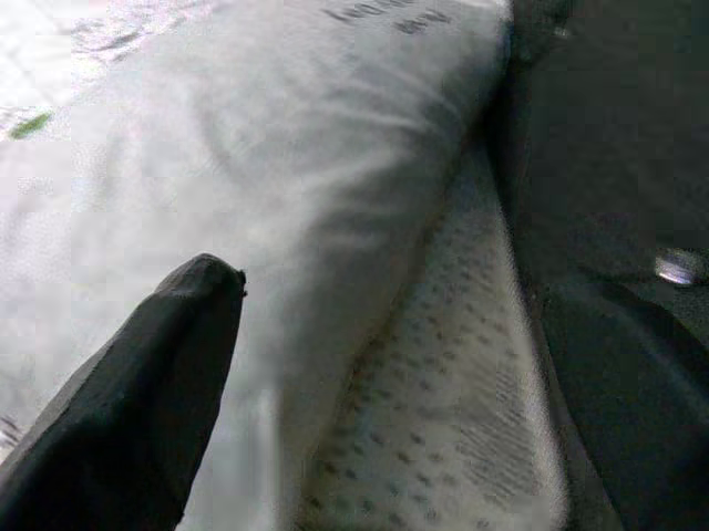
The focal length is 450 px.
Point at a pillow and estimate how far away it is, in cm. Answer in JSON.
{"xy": [279, 137], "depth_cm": 28.5}
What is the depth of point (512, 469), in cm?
30.3
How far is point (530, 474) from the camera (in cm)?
30.1
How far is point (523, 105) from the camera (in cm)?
43.8
